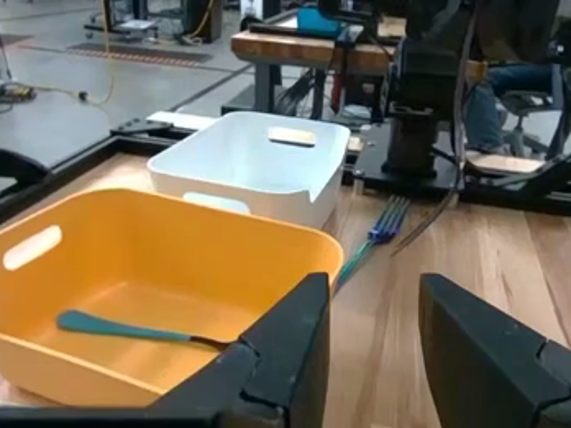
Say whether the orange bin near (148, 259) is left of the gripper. Yes.
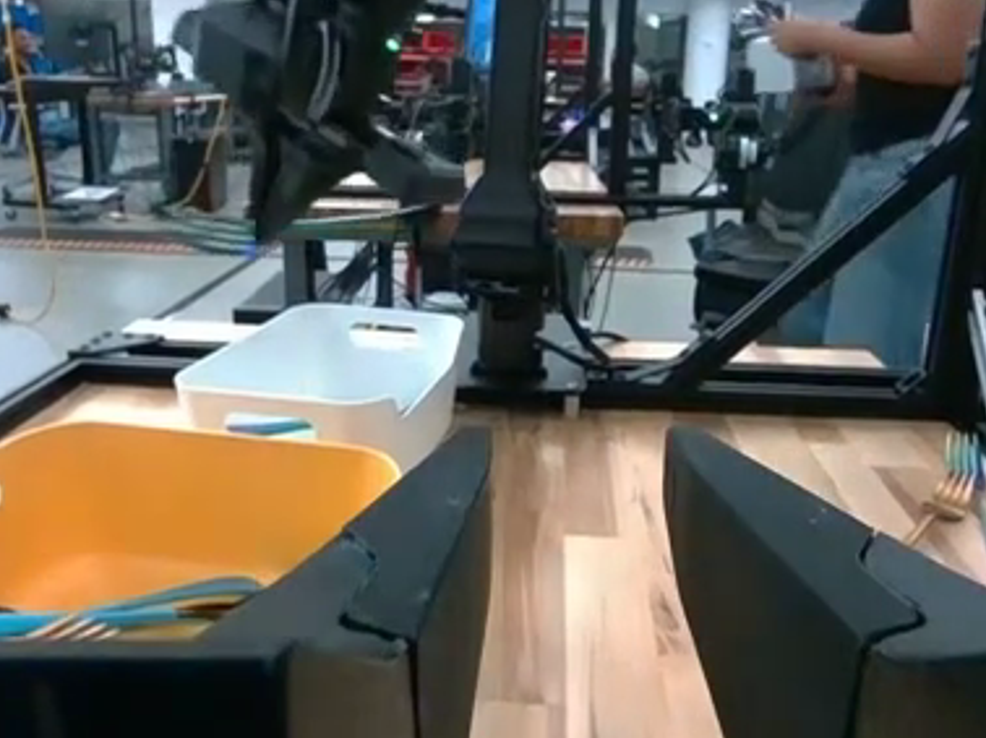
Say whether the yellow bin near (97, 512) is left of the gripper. Yes.
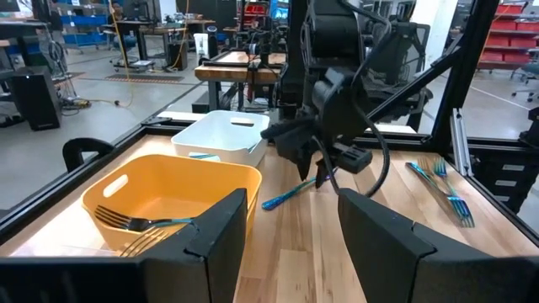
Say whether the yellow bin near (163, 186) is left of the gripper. Yes.
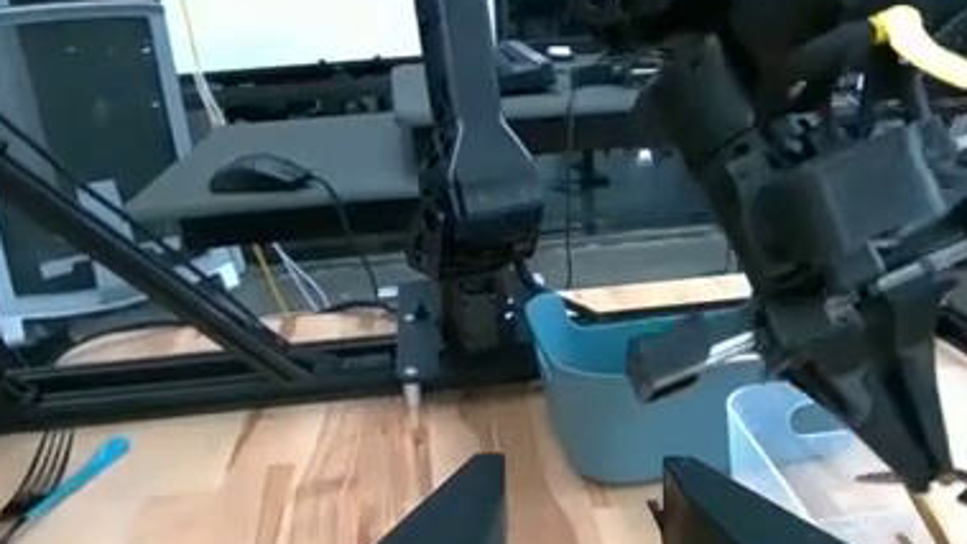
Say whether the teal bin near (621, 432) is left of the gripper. No.
